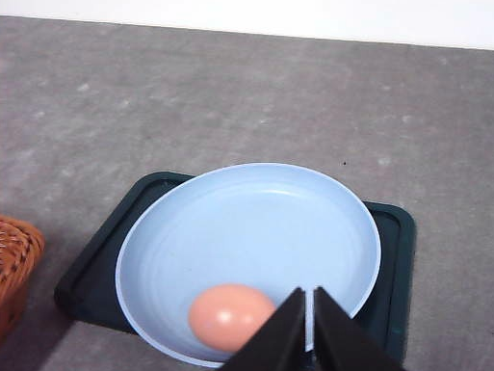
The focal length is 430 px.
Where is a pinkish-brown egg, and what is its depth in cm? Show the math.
Location: (228, 315)
Edges: (200, 341), (252, 288)
Size in pixels = √((252 - 200)² + (341 - 288)²) = 74 px
True size ≈ 4.6 cm
Depth = focal length × true size / size in pixels = 430 × 4.6 / 74 = 26.7 cm
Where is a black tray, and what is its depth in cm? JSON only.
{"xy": [96, 264], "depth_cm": 36.3}
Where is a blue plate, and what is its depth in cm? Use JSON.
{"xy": [250, 225], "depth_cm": 38.3}
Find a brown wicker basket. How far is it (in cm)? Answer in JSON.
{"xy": [7, 253], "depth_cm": 31.9}
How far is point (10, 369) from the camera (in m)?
0.30
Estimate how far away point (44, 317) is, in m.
0.33
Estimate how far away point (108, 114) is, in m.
0.53
